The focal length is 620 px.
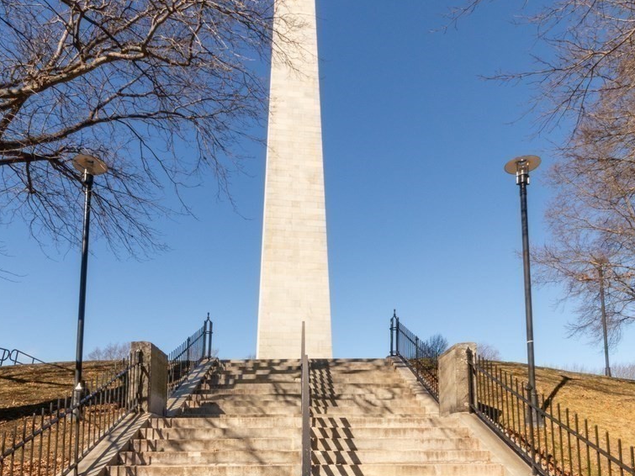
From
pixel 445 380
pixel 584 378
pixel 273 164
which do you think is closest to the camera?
pixel 445 380

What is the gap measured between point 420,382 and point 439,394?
146 centimetres

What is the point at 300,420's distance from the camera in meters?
7.62

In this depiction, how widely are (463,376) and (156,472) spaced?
13.0 ft

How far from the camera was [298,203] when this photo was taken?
16.3 meters

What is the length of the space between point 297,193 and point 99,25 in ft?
31.9

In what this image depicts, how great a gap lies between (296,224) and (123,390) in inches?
334

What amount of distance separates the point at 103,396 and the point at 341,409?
3.26m

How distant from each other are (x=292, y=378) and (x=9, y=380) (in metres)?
5.90

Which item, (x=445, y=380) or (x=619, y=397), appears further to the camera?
(x=619, y=397)

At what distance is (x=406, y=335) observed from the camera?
11.7m

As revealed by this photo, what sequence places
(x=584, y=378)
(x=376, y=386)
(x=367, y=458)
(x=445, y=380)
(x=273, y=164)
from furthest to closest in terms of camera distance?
(x=273, y=164) → (x=584, y=378) → (x=376, y=386) → (x=445, y=380) → (x=367, y=458)

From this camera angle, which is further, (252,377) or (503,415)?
(252,377)

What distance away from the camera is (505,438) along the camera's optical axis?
21.9 feet

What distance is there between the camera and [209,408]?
8.90 metres

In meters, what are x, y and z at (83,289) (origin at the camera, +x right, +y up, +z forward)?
(-3.55, -0.79, 9.35)

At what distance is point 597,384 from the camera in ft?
40.1

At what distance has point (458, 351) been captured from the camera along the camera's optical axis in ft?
26.6

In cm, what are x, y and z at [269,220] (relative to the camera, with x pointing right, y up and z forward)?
(-124, 44, 1601)

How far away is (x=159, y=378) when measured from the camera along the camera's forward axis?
8375 millimetres

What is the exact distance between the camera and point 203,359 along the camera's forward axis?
13.2 meters

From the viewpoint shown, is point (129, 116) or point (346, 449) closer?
point (346, 449)

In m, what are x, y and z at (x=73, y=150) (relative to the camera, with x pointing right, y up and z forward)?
(-3.38, 1.20, 8.61)
